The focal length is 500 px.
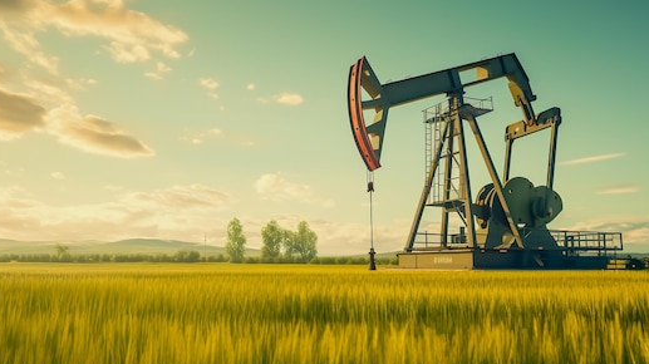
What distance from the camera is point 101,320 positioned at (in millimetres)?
3818

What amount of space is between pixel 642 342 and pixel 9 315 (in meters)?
4.15

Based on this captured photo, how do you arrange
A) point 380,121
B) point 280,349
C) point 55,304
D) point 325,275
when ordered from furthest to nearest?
point 380,121 > point 325,275 > point 55,304 > point 280,349

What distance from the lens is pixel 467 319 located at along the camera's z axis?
14.0 feet

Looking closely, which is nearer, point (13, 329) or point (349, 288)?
point (13, 329)

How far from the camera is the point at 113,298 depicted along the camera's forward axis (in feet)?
19.1

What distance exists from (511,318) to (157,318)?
3.00 meters

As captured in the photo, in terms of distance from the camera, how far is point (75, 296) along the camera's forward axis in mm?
5828

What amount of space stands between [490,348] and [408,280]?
8716 millimetres

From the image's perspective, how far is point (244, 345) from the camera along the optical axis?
7.20ft

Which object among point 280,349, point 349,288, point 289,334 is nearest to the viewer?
point 280,349

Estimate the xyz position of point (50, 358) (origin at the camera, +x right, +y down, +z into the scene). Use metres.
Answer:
(-1.21, 0.78, 2.18)

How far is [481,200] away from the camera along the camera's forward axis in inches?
1009

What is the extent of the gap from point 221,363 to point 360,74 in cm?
1966

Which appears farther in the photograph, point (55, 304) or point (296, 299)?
point (296, 299)

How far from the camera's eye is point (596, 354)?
229cm

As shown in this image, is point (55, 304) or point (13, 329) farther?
point (55, 304)

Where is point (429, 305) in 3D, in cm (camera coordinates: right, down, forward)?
(112, 132, 529)

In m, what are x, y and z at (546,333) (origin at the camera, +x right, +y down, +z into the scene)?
(1.20, 0.82, 2.69)

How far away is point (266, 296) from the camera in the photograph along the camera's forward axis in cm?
602

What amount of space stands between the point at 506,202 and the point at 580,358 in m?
23.5

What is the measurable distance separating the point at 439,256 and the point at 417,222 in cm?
229

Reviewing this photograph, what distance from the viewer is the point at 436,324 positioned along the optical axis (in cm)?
381
